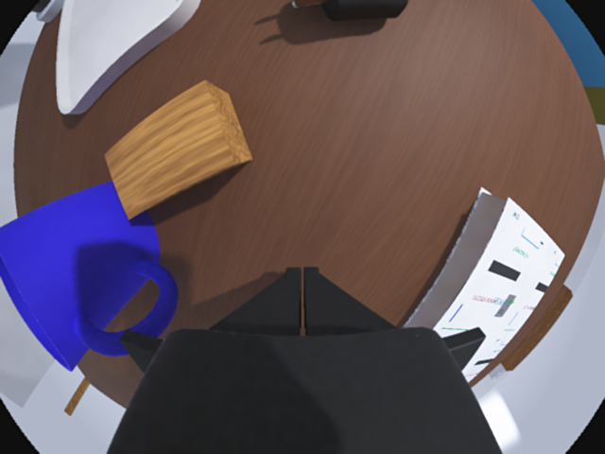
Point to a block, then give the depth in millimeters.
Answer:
(177, 148), 70 millimeters

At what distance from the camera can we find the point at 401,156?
0.316ft

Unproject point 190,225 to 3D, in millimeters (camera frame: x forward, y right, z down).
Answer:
(111, -64, -1)

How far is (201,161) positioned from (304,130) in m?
0.048

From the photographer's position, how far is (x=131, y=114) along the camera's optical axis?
86 millimetres

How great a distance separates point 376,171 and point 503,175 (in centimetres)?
9.7

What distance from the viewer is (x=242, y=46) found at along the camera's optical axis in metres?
0.077

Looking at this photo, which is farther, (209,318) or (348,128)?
(209,318)

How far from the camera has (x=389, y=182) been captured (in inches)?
3.99

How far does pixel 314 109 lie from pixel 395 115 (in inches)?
1.58

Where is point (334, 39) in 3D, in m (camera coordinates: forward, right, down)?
(0.075, 0.015, -0.090)

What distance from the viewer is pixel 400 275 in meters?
0.122

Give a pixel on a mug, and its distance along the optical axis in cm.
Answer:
(87, 270), 5.8 cm

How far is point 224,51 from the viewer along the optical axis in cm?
7.7

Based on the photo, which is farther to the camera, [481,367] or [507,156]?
[481,367]

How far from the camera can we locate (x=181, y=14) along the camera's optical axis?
0.197 feet

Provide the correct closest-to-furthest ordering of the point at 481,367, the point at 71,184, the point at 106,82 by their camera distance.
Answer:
the point at 106,82 → the point at 71,184 → the point at 481,367

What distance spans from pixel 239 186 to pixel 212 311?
9.1 cm

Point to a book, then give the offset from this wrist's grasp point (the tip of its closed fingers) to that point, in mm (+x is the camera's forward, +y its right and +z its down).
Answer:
(490, 278), offset (-8, 116, 6)

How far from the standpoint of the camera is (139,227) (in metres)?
0.098
